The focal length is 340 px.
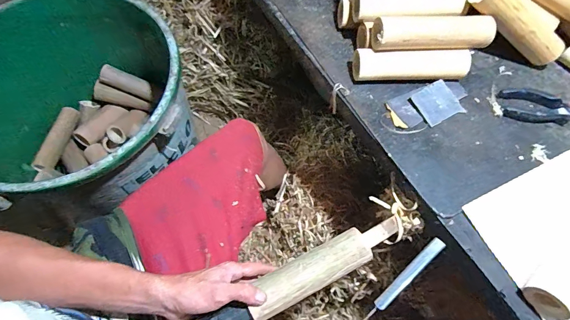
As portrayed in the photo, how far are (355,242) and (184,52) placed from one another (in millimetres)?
849

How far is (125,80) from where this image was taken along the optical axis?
0.92m

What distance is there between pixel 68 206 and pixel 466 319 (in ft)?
3.00

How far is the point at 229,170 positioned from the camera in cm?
58.0

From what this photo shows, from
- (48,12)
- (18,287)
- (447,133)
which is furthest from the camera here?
(48,12)

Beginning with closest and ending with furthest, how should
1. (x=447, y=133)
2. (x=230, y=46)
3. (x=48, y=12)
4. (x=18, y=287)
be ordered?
(x=18, y=287) → (x=447, y=133) → (x=48, y=12) → (x=230, y=46)

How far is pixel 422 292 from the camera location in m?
0.80

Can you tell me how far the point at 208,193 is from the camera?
564 millimetres

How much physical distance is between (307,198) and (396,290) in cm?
46.0

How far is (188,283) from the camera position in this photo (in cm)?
41.9

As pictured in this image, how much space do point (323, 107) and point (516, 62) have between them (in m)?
0.54

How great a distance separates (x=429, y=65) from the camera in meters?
0.55

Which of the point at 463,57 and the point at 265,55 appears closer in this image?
the point at 463,57

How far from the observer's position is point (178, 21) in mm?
1054

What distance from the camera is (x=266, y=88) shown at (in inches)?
41.16

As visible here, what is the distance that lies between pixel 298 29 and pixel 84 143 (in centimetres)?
66.8

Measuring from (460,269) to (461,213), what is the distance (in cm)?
34.0

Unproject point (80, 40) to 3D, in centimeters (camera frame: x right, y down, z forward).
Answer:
(-49.9, -29.2, 83.5)

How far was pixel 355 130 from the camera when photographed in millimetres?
1022

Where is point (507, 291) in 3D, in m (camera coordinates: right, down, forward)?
(0.279, 0.165, 0.428)

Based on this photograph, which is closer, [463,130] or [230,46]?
[463,130]

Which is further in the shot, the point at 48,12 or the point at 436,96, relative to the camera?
the point at 48,12

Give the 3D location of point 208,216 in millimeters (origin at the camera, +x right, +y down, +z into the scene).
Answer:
(-123, 91, 547)
